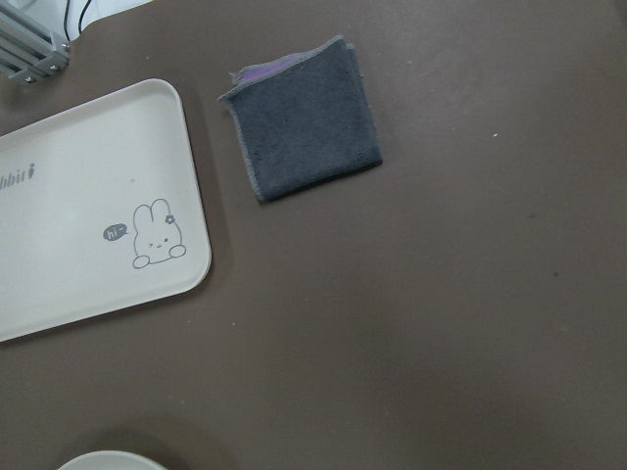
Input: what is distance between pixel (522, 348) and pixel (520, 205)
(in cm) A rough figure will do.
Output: 12 centimetres
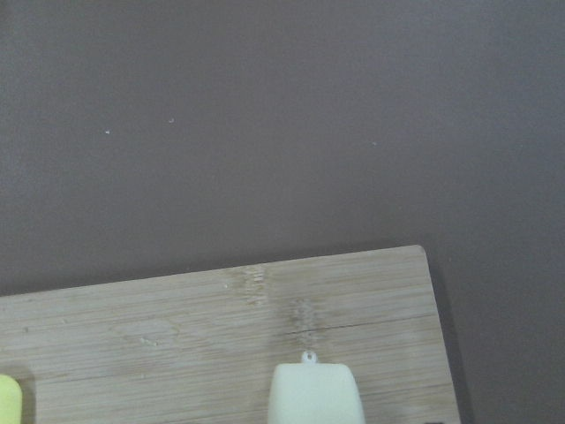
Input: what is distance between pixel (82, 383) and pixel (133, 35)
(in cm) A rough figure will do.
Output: 19 centimetres
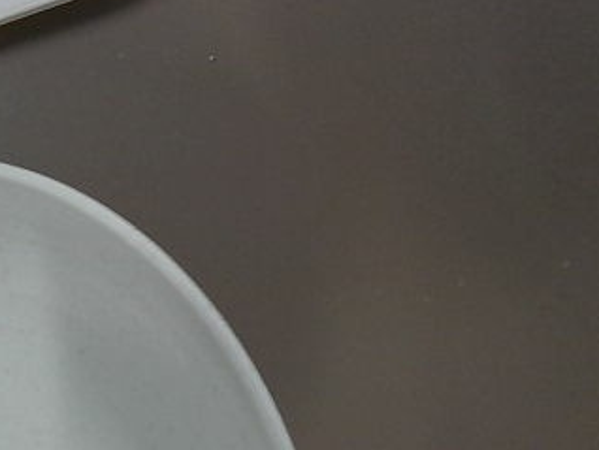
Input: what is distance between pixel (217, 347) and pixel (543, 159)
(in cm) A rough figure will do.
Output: 16 centimetres
